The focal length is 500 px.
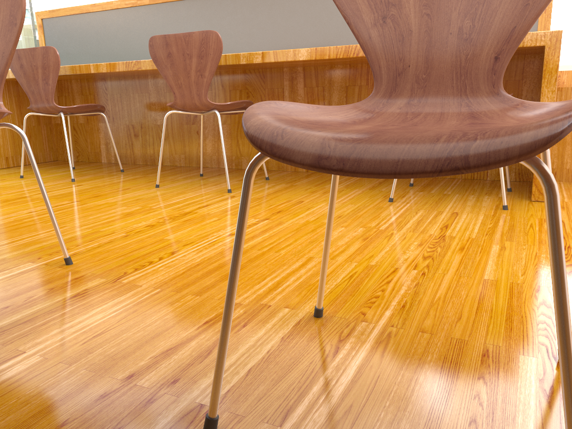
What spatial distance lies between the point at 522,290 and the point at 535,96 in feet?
4.78

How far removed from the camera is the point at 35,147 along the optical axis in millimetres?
3419

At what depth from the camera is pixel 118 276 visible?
1.18m

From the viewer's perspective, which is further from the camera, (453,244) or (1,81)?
(453,244)

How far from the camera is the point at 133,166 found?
3.18 meters

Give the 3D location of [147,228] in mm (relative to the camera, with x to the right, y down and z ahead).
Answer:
(-452, 46, 1614)

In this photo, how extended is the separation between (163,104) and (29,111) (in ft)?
3.35

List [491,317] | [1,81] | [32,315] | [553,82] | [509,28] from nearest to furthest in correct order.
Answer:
[509,28]
[491,317]
[32,315]
[1,81]
[553,82]

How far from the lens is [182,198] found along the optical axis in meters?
2.09

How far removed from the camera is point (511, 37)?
67 centimetres

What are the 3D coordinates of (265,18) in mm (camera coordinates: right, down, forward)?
(-114, -1067, 2699)

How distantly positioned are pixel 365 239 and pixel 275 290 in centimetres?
45

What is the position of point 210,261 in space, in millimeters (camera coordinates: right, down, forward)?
(-193, 121, 1270)

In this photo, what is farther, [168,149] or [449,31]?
[168,149]

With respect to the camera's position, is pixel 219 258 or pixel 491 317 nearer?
pixel 491 317

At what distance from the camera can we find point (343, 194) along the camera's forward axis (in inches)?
82.6

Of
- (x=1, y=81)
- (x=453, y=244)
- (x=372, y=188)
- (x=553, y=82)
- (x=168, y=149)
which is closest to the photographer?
(x=1, y=81)

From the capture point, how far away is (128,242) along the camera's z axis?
1459 mm

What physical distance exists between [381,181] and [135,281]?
1510 mm

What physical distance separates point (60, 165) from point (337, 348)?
119 inches

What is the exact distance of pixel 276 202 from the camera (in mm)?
1965

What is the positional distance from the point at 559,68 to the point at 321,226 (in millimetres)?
3781

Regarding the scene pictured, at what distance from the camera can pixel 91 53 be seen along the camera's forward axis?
3.29 metres
